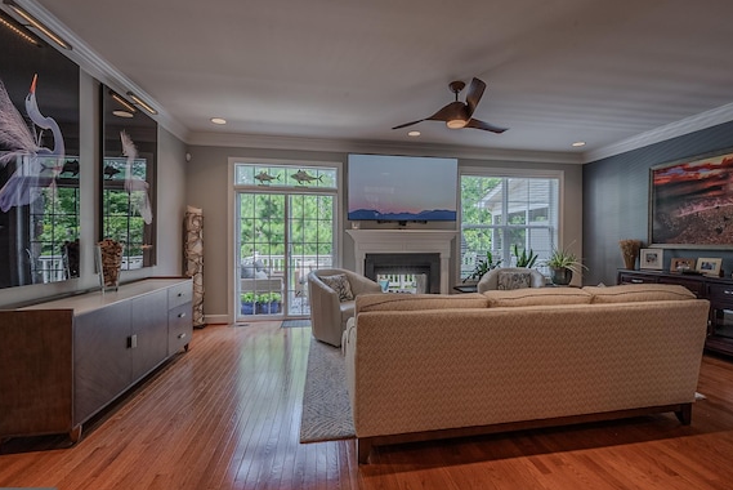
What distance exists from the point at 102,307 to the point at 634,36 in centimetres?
394

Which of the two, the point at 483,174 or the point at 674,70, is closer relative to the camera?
the point at 674,70

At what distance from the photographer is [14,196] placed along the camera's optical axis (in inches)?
82.2

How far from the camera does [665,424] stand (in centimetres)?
217

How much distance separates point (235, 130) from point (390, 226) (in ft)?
8.16

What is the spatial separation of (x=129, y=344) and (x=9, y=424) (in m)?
0.69

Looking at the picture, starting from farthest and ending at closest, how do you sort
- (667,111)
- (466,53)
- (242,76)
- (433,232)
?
(433,232) > (667,111) > (242,76) > (466,53)

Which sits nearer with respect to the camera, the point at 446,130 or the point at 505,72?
the point at 505,72

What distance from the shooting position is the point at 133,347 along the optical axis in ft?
8.57

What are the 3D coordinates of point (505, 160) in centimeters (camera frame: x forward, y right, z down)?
(550, 223, -135)

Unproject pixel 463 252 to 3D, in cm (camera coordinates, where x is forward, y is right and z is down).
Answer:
(551, 154, 11)

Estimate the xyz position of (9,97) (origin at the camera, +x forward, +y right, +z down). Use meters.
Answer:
(2.06, -2.01, -0.84)

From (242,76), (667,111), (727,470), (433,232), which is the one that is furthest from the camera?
(433,232)

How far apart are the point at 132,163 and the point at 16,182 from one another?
1.37 meters

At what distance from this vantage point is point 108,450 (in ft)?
6.69

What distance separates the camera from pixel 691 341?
6.76 feet

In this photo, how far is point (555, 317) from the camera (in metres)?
1.90

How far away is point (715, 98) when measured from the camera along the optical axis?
3338 millimetres

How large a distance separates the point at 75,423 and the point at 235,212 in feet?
10.6

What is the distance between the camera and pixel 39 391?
1996mm

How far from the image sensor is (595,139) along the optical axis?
483 centimetres

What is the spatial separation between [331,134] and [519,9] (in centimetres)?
303

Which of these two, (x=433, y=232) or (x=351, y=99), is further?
(x=433, y=232)
